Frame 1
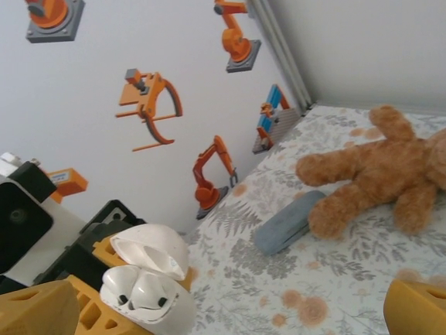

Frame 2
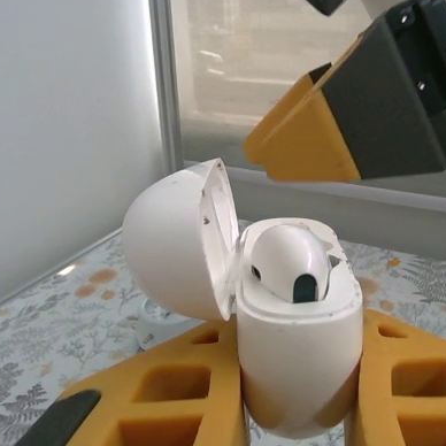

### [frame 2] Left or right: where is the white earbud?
right

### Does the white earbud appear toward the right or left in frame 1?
left

